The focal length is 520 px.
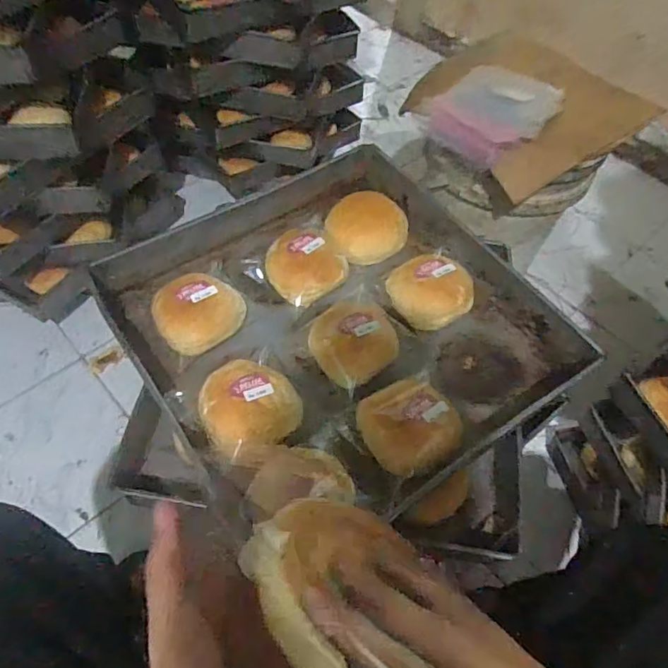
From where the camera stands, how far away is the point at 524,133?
0.79 m

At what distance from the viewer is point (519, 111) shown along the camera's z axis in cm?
80.8

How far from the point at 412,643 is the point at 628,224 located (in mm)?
1384

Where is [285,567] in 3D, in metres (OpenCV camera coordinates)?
(-0.021, 0.101, 0.224)

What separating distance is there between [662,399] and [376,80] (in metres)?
1.20

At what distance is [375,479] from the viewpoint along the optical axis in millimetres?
491

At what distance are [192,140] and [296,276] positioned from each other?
0.67 meters

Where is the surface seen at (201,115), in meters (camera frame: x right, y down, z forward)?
(-0.276, -0.456, 1.080)

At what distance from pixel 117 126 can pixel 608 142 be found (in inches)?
32.17

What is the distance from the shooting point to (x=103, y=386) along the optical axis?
0.97 meters

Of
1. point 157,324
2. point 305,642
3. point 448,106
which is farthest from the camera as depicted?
point 448,106

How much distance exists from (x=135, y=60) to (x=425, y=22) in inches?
41.03

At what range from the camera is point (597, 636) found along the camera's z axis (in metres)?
0.45

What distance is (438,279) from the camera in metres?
0.59

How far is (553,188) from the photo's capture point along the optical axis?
0.86m

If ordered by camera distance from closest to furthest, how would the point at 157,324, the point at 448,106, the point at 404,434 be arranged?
the point at 404,434 < the point at 157,324 < the point at 448,106

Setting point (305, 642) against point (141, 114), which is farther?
point (141, 114)

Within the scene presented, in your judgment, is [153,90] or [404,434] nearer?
[404,434]

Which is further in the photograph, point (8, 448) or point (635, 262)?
point (635, 262)

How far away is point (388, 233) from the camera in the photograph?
2.132ft

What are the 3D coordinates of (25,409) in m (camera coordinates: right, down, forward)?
(-0.559, 0.138, 0.940)

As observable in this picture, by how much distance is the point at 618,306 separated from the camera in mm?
1158

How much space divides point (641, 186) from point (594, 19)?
0.44 metres
